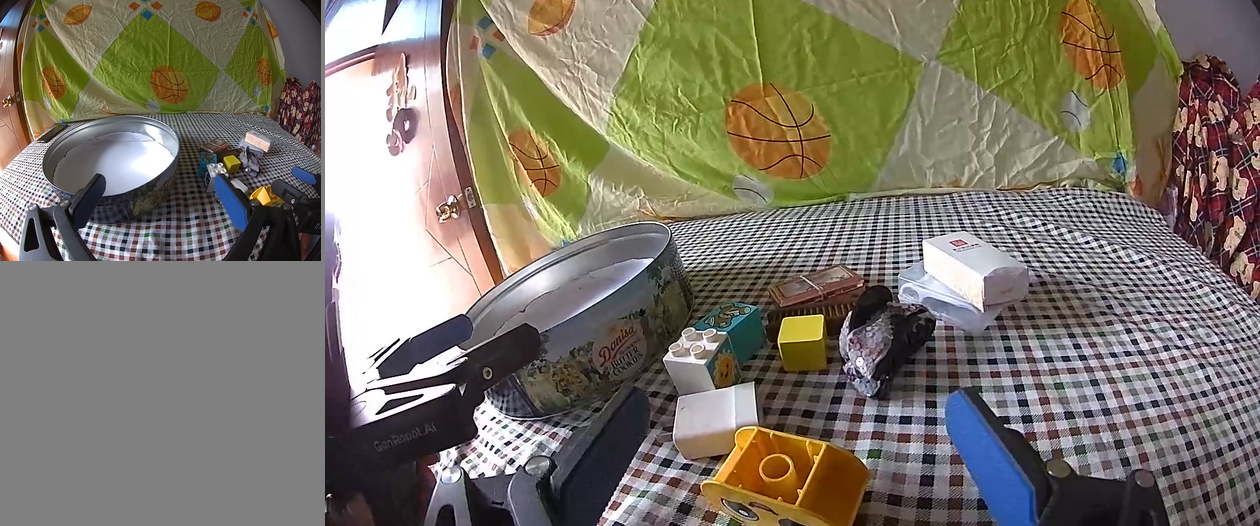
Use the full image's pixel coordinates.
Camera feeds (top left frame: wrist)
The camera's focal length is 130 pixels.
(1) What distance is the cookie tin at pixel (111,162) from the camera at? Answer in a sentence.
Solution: The camera sees the cookie tin at pixel (111,162) at a depth of 0.263 m.
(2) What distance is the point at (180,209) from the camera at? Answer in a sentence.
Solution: The camera sees the point at (180,209) at a depth of 0.164 m.
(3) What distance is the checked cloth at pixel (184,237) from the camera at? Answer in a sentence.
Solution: The camera sees the checked cloth at pixel (184,237) at a depth of 0.124 m.
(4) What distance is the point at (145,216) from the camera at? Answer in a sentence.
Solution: The camera sees the point at (145,216) at a depth of 0.156 m.
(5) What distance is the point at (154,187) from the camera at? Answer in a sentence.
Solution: The camera sees the point at (154,187) at a depth of 0.147 m.
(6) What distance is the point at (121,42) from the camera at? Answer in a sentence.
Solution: The camera sees the point at (121,42) at a depth of 0.401 m.
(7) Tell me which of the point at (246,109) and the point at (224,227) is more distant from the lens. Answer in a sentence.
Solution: Between the point at (246,109) and the point at (224,227), the object deeper in the scene is the point at (246,109).
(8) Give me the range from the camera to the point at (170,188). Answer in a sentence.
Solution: Judging by eye, the point at (170,188) is 0.191 m from the camera.
